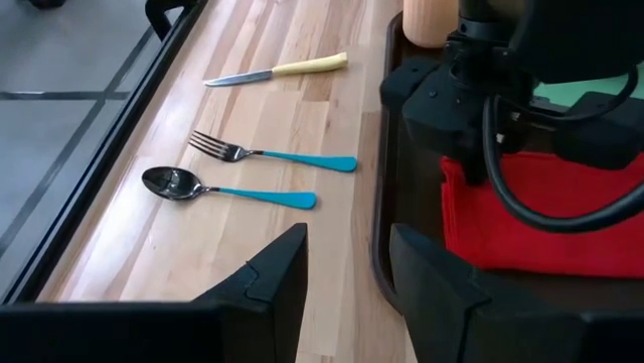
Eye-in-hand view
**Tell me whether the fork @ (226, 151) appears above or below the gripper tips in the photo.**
Above

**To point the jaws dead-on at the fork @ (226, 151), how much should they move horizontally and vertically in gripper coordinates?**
130 millimeters to the left, 42 millimeters down

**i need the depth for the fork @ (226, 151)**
397 millimeters

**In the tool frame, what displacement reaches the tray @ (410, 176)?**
78 millimeters to the right, 53 millimeters down, 227 millimeters forward

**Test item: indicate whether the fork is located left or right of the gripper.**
Left

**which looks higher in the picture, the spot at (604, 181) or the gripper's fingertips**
The spot at (604, 181)

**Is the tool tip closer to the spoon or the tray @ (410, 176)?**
The tray

